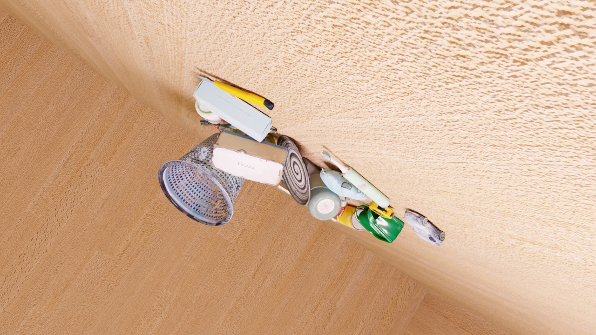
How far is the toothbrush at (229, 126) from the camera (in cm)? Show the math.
Opposite edges: (200, 122), (277, 130)
Real size parallel to the image plane ~ 18.1 cm
Apparent size = sqrt((277 - 200)**2 + (130 - 122)**2) = 77 px
Focal length ~ 430 px
Depth = focal length * real size / apparent size = 430 * 18.1 / 77 = 101.1 cm
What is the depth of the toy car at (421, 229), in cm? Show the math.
Opposite edges: (405, 211), (442, 242)
Real size parallel to the image plane ~ 10.9 cm
Apparent size = sqrt((442 - 405)**2 + (242 - 211)**2) = 48 px
Depth = focal length * real size / apparent size = 430 * 10.9 / 48 = 97.6 cm
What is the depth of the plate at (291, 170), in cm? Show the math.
Opposite edges: (289, 138), (300, 205)
Real size parallel to the image plane ~ 16.4 cm
Apparent size = sqrt((300 - 289)**2 + (205 - 138)**2) = 68 px
Depth = focal length * real size / apparent size = 430 * 16.4 / 68 = 103.7 cm
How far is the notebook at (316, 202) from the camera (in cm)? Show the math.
Opposite edges: (280, 185), (323, 220)
Real size parallel to the image plane ~ 18.1 cm
Apparent size = sqrt((323 - 280)**2 + (220 - 185)**2) = 55 px
Depth = focal length * real size / apparent size = 430 * 18.1 / 55 = 141.5 cm
